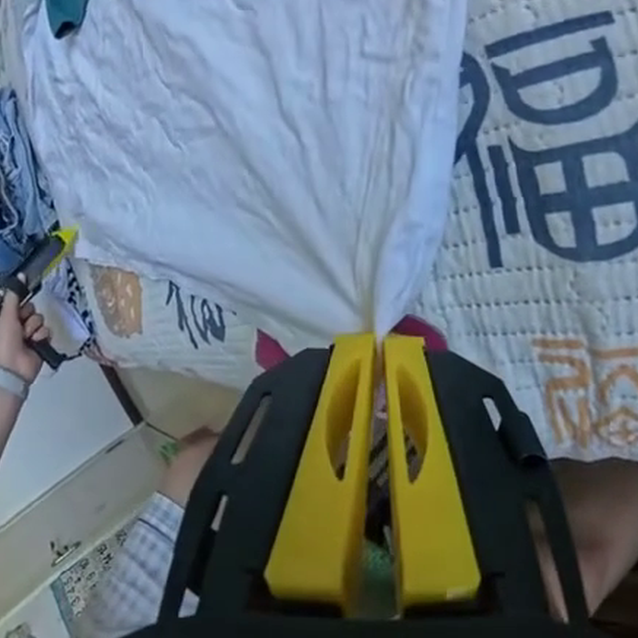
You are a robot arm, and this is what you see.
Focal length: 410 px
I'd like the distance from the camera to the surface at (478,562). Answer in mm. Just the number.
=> 56
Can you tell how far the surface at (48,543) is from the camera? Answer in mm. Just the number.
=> 1921
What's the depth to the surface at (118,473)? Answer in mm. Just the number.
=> 2579
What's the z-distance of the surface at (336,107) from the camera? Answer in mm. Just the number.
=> 170
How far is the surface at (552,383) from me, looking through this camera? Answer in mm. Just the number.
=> 160
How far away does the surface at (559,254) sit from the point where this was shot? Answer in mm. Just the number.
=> 136
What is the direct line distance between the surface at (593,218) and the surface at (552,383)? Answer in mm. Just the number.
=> 75
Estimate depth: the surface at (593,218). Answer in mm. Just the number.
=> 122
